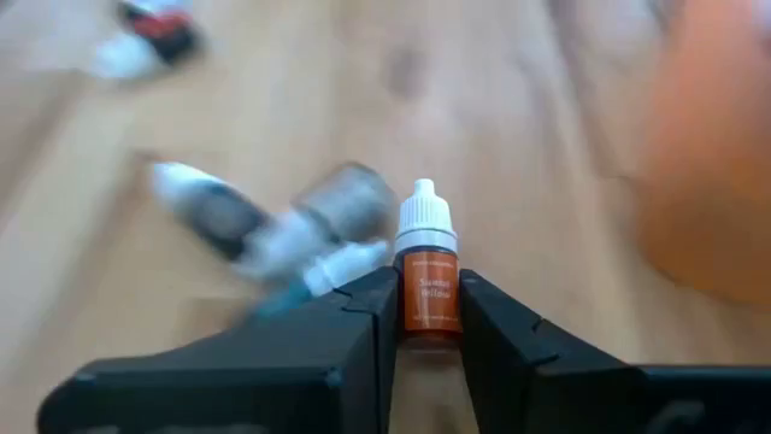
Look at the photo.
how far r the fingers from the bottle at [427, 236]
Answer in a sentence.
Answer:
Measured at the fingertips, my distance to the bottle at [427, 236] is 0.6 inches.
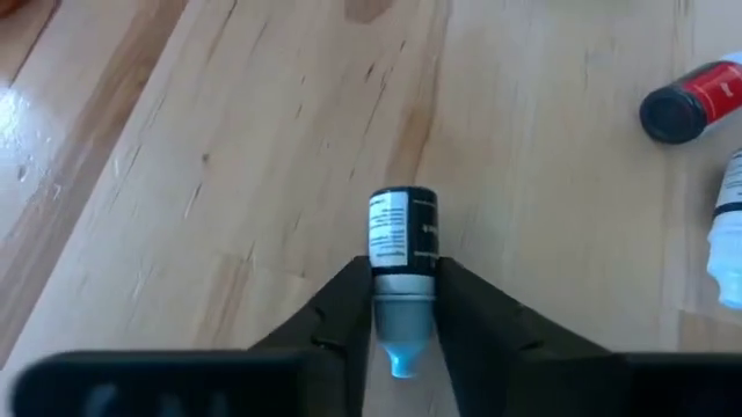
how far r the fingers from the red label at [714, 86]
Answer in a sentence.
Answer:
Measured at the fingertips, my distance to the red label at [714, 86] is 4.4 inches.
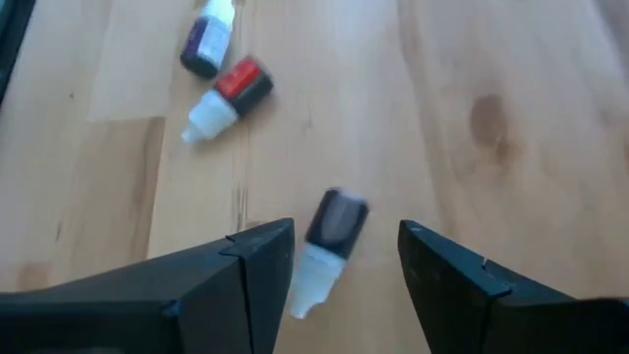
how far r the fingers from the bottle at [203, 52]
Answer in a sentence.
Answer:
Measured at the fingertips, my distance to the bottle at [203, 52] is 4.2 inches.
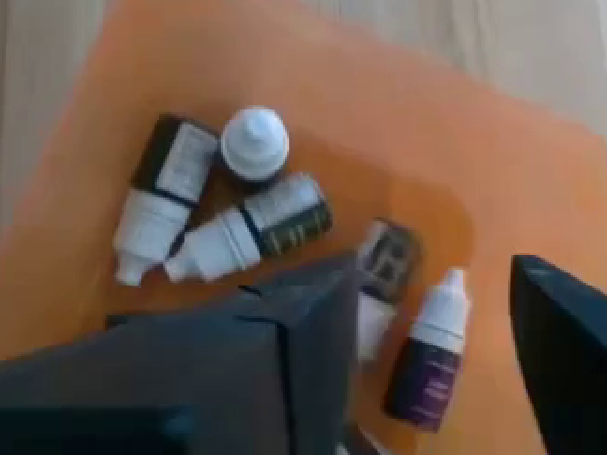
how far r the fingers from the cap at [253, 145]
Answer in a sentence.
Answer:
Measured at the fingertips, my distance to the cap at [253, 145] is 2.7 inches.
